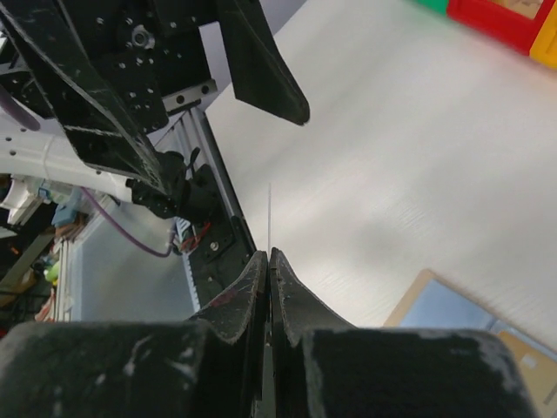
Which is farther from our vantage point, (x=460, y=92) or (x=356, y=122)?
(x=356, y=122)

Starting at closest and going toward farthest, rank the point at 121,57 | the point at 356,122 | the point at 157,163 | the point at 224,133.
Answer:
the point at 157,163 < the point at 121,57 < the point at 356,122 < the point at 224,133

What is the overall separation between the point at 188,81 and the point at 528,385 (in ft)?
1.13

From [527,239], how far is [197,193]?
43.9 centimetres

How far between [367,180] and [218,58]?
0.48 meters

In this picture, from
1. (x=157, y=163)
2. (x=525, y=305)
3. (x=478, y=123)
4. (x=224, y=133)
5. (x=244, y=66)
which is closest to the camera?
(x=157, y=163)

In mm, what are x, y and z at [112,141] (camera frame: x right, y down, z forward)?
(-91, -38, 185)

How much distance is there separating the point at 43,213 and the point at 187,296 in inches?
44.82

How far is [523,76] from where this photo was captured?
1.156 feet

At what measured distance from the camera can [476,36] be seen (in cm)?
40.1

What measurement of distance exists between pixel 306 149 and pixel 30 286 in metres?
3.50

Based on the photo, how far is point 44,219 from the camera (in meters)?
1.39

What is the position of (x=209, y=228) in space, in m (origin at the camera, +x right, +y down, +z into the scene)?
(-0.116, 0.028, 0.572)

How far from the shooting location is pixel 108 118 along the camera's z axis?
0.17 metres

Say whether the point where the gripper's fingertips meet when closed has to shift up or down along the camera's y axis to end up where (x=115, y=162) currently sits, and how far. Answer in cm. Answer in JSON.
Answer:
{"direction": "up", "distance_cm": 4.8}

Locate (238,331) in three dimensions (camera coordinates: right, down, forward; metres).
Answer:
(-0.008, 0.023, 0.067)

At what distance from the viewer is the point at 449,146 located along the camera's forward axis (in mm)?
375

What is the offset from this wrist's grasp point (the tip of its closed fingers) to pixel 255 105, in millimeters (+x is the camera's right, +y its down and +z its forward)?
(-12, -91, 80)

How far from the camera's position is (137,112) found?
0.21 metres

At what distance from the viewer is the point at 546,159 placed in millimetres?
314

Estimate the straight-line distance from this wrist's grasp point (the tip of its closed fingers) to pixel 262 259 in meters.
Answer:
0.02

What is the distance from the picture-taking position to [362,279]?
38.4 centimetres

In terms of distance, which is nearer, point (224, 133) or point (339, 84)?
point (339, 84)

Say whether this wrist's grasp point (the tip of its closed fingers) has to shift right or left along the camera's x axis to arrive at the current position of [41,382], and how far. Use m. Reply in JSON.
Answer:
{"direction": "left", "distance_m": 0.017}

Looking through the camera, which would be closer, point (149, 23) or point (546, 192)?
point (149, 23)

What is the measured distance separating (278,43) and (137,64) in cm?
52.5

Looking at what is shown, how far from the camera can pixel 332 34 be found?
56.7 centimetres
